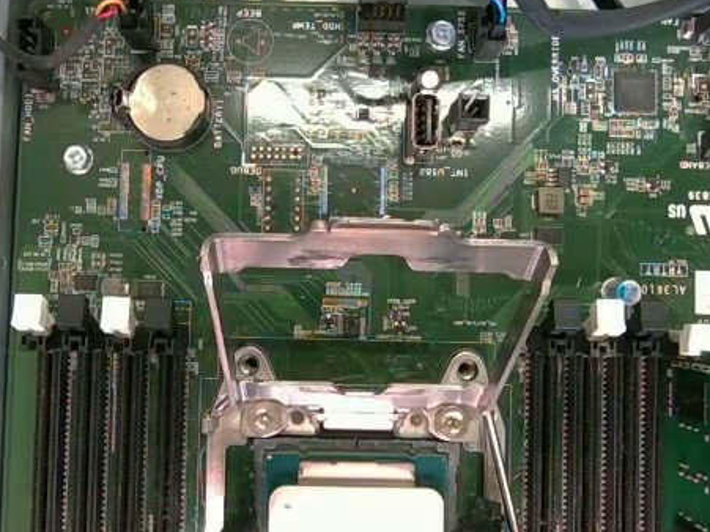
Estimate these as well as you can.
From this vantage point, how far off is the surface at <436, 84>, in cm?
15.6 cm

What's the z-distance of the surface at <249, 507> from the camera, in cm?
15.3 cm

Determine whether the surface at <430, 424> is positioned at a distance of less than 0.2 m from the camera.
Yes

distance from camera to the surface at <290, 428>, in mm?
153 mm

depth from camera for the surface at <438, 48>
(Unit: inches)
6.6 in

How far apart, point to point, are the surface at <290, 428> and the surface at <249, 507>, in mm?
22 mm

